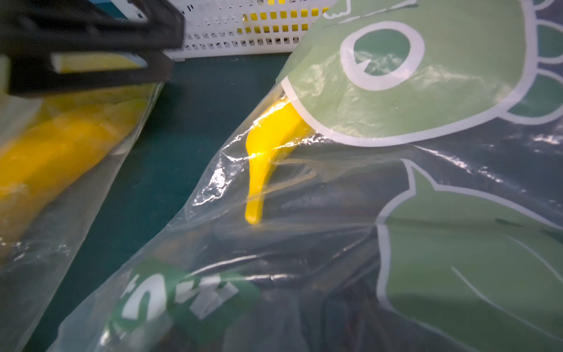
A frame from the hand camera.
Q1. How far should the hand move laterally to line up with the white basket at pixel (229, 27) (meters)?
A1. left: 0.062 m

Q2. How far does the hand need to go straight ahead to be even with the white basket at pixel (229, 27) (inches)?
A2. about 8.3 in

